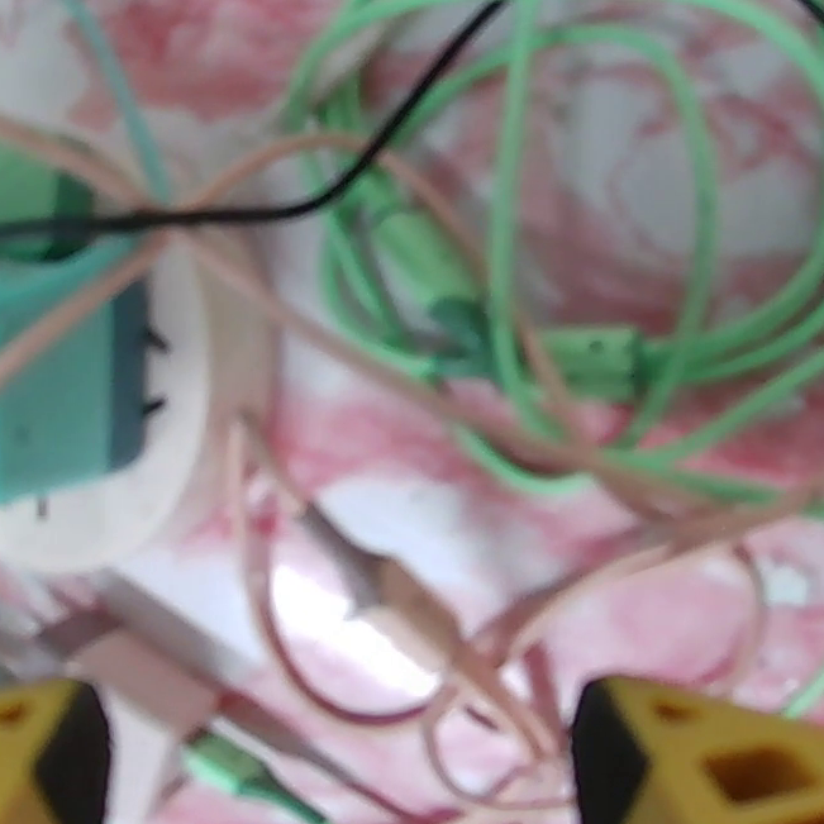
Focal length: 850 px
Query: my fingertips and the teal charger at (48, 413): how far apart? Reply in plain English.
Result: About 3.2 inches from the teal charger at (48, 413).
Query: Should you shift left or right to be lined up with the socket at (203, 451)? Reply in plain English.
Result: Left, no doubt.
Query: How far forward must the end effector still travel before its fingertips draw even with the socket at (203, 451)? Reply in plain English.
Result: 3.2 inches or so.
